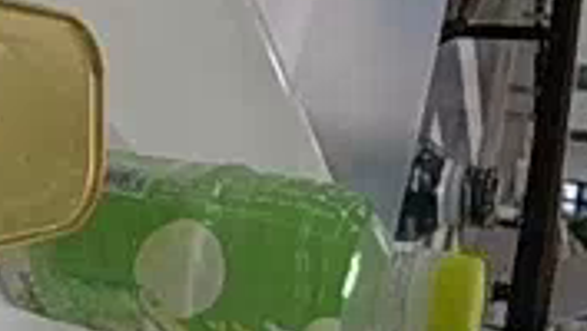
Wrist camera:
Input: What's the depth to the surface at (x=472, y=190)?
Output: Approx. 43.3 cm.
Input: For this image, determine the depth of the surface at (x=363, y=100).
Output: Approx. 43.4 cm.
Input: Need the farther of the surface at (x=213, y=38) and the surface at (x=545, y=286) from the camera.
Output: The surface at (x=545, y=286).
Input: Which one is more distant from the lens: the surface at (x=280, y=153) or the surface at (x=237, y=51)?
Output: The surface at (x=280, y=153).
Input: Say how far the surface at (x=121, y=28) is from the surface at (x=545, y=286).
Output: Approx. 115.6 cm.
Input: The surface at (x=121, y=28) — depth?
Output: Approx. 22.5 cm.
